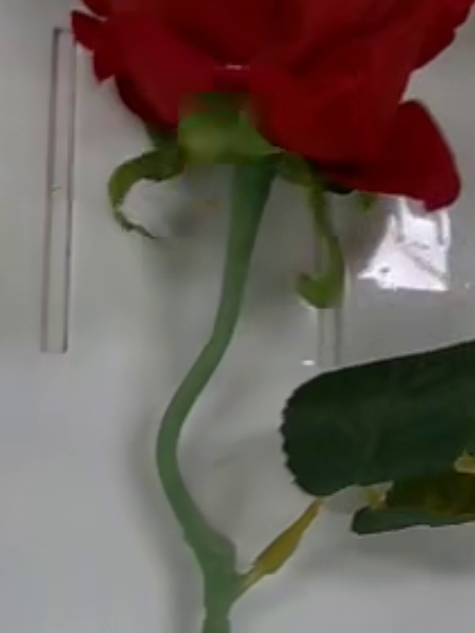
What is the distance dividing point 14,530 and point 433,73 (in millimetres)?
151

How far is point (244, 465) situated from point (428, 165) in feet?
0.234

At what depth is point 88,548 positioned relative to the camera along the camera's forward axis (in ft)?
0.560

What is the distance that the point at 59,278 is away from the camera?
0.185 m

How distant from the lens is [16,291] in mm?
183

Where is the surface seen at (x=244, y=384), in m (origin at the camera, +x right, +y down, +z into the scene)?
(0.001, 0.015, 0.190)

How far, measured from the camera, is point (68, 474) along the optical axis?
0.175 metres

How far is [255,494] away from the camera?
0.604 feet

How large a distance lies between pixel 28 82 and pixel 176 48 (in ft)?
0.169

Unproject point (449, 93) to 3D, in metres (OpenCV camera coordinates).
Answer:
(0.054, -0.057, 0.228)

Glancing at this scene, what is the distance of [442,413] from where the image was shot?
152 mm

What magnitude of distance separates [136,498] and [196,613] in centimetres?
2.6

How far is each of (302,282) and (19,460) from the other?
0.239 feet

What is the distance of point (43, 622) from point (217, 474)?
45 mm

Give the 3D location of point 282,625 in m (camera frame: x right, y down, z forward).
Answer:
(0.009, 0.062, 0.174)

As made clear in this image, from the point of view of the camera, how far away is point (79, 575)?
0.169m

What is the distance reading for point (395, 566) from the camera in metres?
0.186

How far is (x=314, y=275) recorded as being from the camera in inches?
8.03
